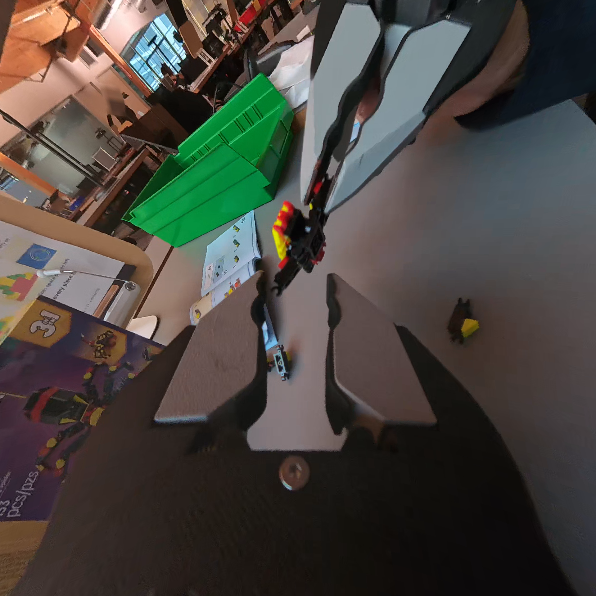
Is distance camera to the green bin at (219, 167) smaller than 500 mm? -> Yes.
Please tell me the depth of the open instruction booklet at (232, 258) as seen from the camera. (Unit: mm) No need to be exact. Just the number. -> 349
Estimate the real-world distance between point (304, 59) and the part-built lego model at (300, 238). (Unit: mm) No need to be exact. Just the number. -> 420
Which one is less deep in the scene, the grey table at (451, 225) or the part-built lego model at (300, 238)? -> part-built lego model
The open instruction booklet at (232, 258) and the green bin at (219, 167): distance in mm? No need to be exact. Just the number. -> 120
